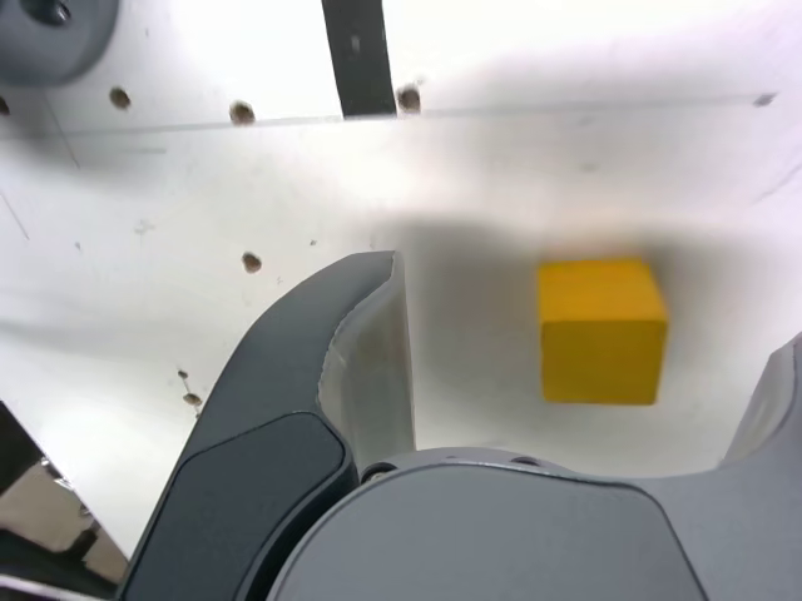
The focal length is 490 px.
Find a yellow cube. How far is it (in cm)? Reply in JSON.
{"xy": [602, 329], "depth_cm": 16.3}
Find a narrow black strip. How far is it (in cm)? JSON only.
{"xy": [360, 56], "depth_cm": 16.4}
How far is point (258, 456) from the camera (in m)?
0.070
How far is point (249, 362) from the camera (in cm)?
8.7
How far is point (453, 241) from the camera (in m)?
0.198
